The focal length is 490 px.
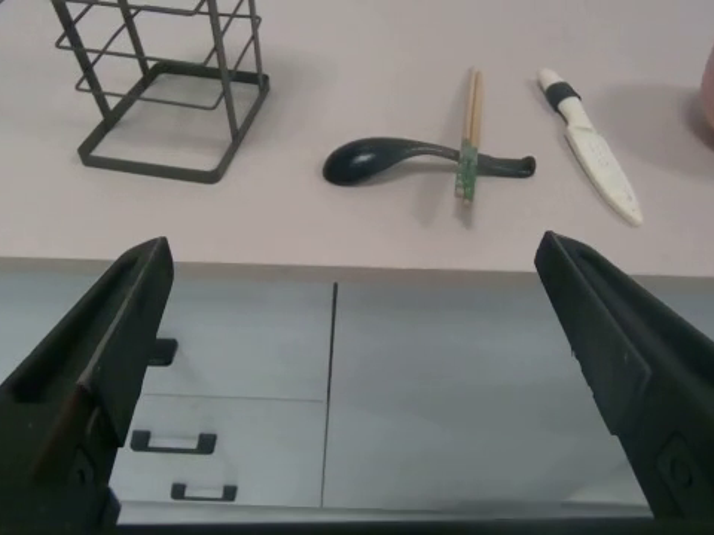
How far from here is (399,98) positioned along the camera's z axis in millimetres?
469

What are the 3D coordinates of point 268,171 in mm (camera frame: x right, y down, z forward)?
(-69, -74, 375)

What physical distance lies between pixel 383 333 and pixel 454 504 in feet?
2.08

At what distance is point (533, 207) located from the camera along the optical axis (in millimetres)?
376

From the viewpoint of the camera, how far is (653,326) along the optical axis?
97 mm

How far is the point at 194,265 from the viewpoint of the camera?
31.1cm

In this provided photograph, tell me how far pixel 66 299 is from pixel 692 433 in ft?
1.30

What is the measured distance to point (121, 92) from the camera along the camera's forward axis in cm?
42.7

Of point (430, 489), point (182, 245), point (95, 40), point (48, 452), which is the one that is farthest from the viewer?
point (430, 489)

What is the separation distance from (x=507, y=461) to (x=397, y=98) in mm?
518

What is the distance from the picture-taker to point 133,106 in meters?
0.42

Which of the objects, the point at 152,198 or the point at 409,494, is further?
the point at 409,494

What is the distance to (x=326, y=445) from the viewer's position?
621 millimetres

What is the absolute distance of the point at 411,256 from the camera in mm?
329

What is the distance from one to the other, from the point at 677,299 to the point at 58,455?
424mm

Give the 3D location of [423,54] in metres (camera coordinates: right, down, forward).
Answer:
(0.071, -0.234, 0.543)

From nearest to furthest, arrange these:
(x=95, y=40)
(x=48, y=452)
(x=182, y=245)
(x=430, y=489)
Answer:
(x=48, y=452) → (x=182, y=245) → (x=95, y=40) → (x=430, y=489)

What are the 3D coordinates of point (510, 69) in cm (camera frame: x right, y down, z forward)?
(16.4, -21.4, 53.9)

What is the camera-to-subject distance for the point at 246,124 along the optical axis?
404 millimetres

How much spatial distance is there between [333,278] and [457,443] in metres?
0.40

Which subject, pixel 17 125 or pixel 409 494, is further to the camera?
pixel 409 494

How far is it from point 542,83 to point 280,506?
82.9cm

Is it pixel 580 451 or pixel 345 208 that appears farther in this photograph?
pixel 580 451
